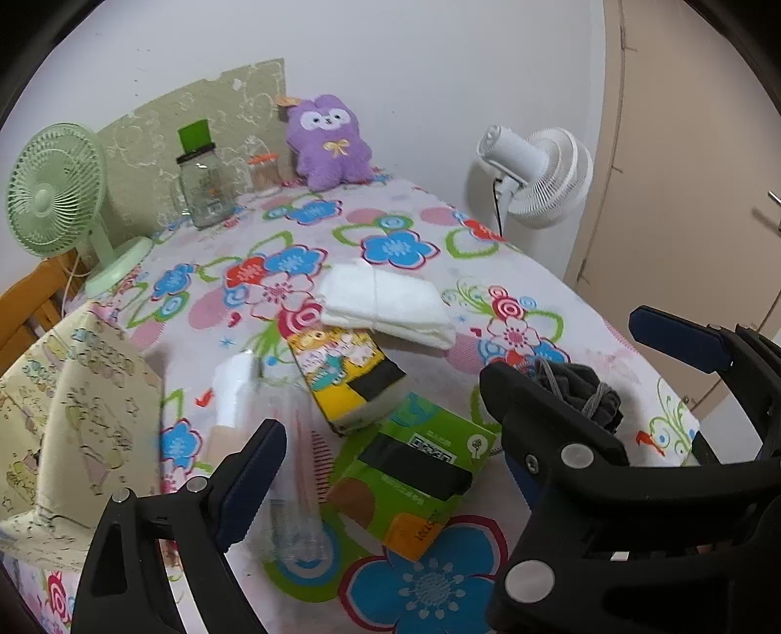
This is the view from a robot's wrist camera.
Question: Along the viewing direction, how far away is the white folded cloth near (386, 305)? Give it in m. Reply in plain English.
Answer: The white folded cloth near (386, 305) is at a depth of 0.18m.

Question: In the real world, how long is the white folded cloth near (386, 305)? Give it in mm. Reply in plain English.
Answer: In the real world, the longest dimension of the white folded cloth near (386, 305) is about 89mm.

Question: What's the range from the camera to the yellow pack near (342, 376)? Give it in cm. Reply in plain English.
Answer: From where the picture was taken, the yellow pack near (342, 376) is about 17cm away.

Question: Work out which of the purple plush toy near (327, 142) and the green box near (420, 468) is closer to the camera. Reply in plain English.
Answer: Out of the purple plush toy near (327, 142) and the green box near (420, 468), closest to the camera is the green box.

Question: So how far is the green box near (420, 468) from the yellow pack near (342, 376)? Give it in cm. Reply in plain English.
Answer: distance from the green box near (420, 468) to the yellow pack near (342, 376) is roughly 7cm

